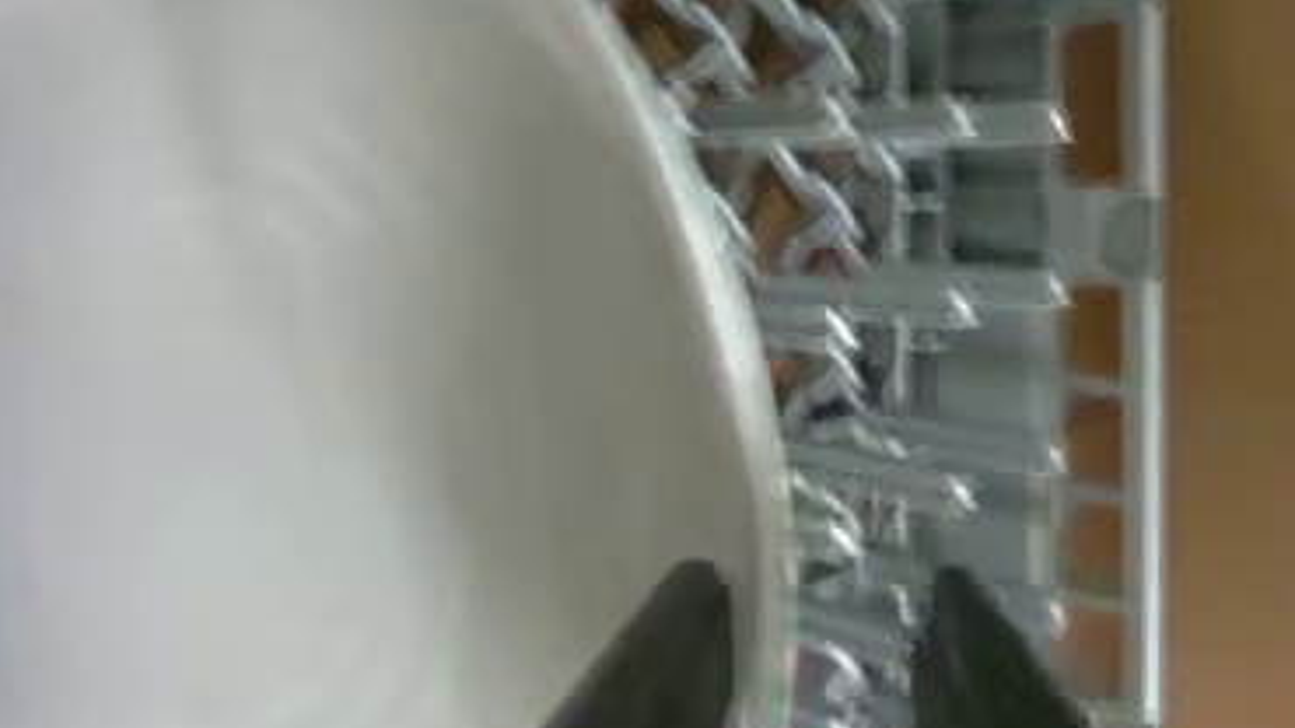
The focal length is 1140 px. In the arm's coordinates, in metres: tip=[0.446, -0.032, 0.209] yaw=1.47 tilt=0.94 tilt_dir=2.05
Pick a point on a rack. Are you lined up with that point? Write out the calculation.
Rack: pixel (932, 208)
Going straight down, the gripper lands at: (76, 395)
Offset right in the picture: about 0.277 m
Offset up in the picture: about 0.044 m
Picture right, in the arm's axes = (cos(yaw), sin(yaw)) = (cos(1.47), sin(1.47)) = (0.101, 0.995)
Picture up, in the arm's axes = (-sin(yaw), cos(yaw)) = (-0.995, 0.101)
Move = offset right * picture right + offset up * picture up = 0.277 * (0.101, 0.995) + 0.044 * (-0.995, 0.101) = (-0.016, 0.280) m
Target = tip + move = (0.446, -0.032) + (-0.016, 0.280) = (0.430, 0.248) m
Distance to move = sqrt((-0.016)^2 + 0.280^2) = 0.280 m
Lined up (within 0.02 m)? 0.280 >= 0.02, so no
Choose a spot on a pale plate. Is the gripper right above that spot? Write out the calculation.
Pale plate: pixel (201, 281)
Going straight down, the gripper lands at: (76, 395)
Offset right in the picture: about -0.010 m (as if seen from straight overhead; perspective puts the point's pixel right of the landing spot)
Offset up in the picture: about 0.026 m
Picture right, in the arm's axes = (cos(yaw), sin(yaw)) = (cos(1.47), sin(1.47)) = (0.101, 0.995)
Picture up, in the arm's axes = (-sin(yaw), cos(yaw)) = (-0.995, 0.101)
Move = offset right * picture right + offset up * picture up = -0.010 * (0.101, 0.995) + 0.026 * (-0.995, 0.101) = (-0.027, -0.007) m
Target = tip + move = (0.446, -0.032) + (-0.027, -0.007) = (0.419, -0.039) m
Distance to move = sqrt((-0.027)^2 + (-0.007)^2) = 0.028 m
Lined up (within 0.02 m)? 0.028 >= 0.02, so no
